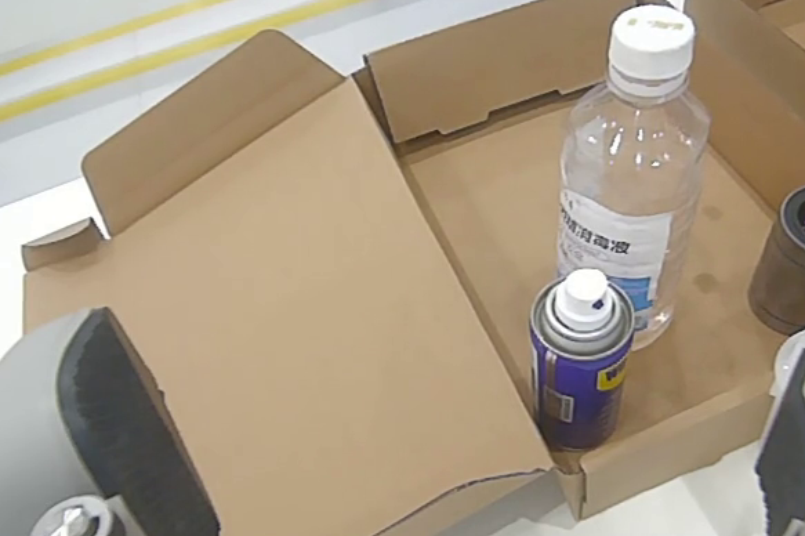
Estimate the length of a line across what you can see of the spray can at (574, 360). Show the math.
Actual span ≈ 4.0 cm
Edge pixels: (532, 360), (627, 360)
Span in pixels = 627 - 532 = 95 px
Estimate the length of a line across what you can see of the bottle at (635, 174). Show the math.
Actual span ≈ 6.0 cm
Edge pixels: (560, 165), (702, 182)
Span in pixels = √((702 - 560)² + (182 - 165)²) = 143 px
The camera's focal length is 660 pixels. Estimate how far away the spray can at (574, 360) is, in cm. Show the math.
Depth = focal length · actual span / span in pixels = 660 · 4.0 / 95 = 27.8 cm
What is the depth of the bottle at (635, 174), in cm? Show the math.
Depth = focal length · actual span / span in pixels = 660 · 6.0 / 143 = 27.7 cm
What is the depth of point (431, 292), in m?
0.334
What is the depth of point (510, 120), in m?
0.490
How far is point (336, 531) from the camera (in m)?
0.289
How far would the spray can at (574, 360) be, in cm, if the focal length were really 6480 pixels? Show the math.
Depth = focal length · actual span / span in pixels = 6480 · 4.0 / 95 = 272.8 cm
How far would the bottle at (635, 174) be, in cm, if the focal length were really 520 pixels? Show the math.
Depth = focal length · actual span / span in pixels = 520 · 6.0 / 143 = 21.8 cm
